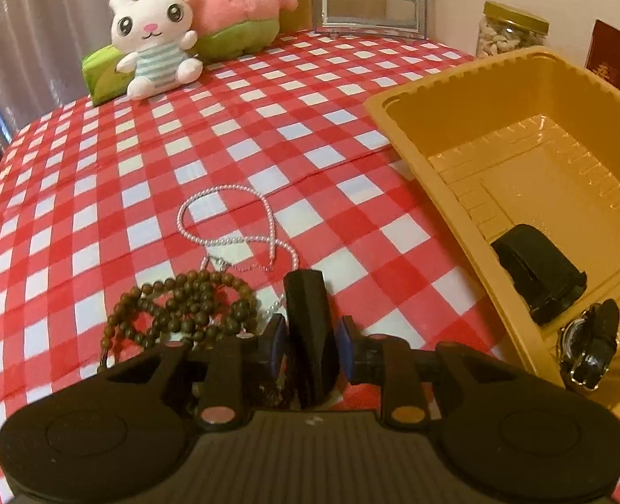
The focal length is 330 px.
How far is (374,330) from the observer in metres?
0.17

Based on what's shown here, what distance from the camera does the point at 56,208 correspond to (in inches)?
9.66

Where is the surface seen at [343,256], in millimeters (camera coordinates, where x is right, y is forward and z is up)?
(21, 202, -3)

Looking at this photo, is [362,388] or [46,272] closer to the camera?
[362,388]

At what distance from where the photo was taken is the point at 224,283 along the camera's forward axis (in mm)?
188

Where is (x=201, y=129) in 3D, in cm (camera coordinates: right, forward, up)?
(-11.5, 31.3, 12.9)

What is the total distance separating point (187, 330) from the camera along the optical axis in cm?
15.5

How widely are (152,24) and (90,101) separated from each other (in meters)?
0.20

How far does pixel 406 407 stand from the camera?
0.06m

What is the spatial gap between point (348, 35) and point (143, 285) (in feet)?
1.87

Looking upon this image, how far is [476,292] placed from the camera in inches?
6.97

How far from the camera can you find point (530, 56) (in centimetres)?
20.3

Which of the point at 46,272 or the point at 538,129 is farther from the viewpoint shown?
the point at 538,129

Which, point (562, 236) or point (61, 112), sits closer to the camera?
point (562, 236)

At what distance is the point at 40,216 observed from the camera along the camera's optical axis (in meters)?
0.24

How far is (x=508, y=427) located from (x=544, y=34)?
0.44 meters

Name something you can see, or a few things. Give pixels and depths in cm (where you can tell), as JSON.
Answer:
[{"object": "black wristwatch", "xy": [589, 346]}, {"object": "black oblong case", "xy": [306, 315], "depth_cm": 15.1}, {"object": "yellow tray", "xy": [414, 150], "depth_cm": 18.4}, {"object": "rabbit plush", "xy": [152, 40], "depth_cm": 32.8}, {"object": "pink pearl necklace", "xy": [234, 224]}, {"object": "pink starfish plush", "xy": [239, 11], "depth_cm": 38.1}]

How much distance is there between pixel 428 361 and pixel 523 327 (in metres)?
0.06
